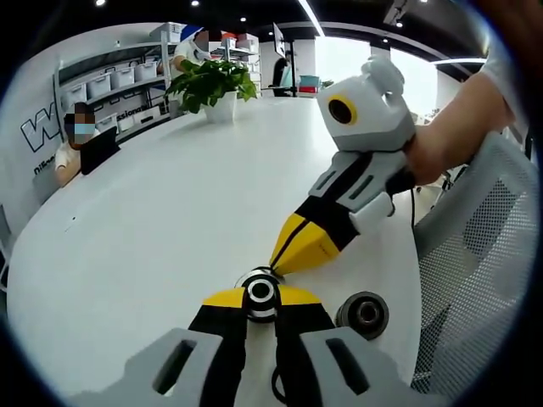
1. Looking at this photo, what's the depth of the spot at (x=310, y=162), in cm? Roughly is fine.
Approximately 33cm.
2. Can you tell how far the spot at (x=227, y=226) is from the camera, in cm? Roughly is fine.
20cm.
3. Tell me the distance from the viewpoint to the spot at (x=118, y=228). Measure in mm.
Looks like 203mm.
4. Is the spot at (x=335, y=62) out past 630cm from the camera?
no
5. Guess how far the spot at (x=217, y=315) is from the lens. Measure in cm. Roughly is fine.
Its depth is about 8cm.
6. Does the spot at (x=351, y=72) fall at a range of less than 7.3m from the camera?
yes
